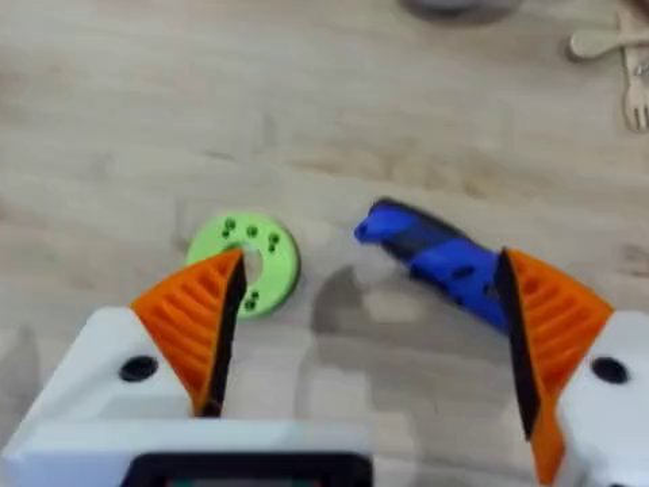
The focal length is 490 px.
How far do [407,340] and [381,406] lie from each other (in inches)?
2.25

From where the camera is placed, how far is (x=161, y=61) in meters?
0.46

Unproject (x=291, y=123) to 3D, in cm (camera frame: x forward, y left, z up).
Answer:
(44.1, 2.9, 10.6)

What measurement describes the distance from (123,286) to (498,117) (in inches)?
13.99

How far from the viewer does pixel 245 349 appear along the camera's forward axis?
16.46 inches

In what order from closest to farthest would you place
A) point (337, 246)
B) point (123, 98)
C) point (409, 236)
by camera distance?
point (409, 236)
point (337, 246)
point (123, 98)

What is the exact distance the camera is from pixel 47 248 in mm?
447

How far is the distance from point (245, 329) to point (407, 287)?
0.14 meters

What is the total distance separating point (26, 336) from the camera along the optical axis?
17.25 inches

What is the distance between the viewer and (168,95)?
0.46m

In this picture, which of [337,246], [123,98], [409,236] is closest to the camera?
[409,236]

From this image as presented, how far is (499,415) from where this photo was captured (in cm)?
39.0

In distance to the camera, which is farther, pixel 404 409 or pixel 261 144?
pixel 261 144

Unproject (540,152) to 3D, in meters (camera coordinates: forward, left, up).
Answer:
(0.415, -0.187, 0.079)

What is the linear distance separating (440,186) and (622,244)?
16.0 centimetres

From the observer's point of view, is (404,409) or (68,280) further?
(68,280)

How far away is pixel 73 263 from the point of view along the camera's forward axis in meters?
0.44

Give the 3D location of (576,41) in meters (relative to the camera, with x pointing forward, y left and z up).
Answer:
(0.409, -0.218, 0.175)

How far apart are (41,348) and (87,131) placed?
19.1cm

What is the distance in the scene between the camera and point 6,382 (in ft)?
1.43

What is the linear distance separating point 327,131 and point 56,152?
243mm

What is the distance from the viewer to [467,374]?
1.302 feet

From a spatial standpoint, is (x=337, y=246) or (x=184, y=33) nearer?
(x=337, y=246)
